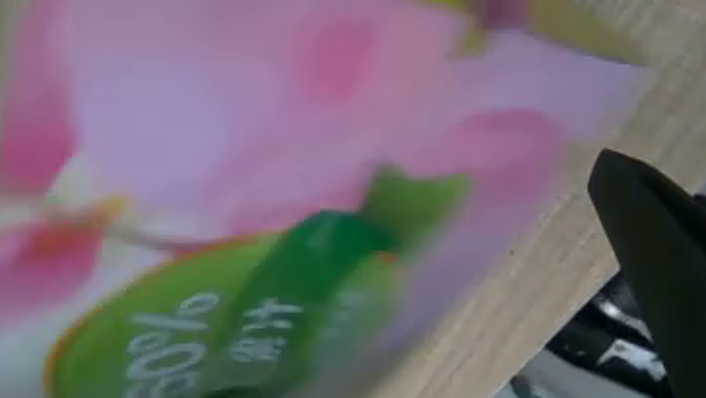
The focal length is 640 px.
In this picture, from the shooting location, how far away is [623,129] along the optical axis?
212mm

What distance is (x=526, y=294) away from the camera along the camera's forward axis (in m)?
0.249

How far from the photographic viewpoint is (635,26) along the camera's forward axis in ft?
0.640

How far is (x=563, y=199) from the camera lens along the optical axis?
0.228 m

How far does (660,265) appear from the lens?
0.341ft

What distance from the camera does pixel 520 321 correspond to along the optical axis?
10.09 inches

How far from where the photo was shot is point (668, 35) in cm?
19.5

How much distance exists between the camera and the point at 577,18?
19.7cm

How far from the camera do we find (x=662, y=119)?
0.208 meters
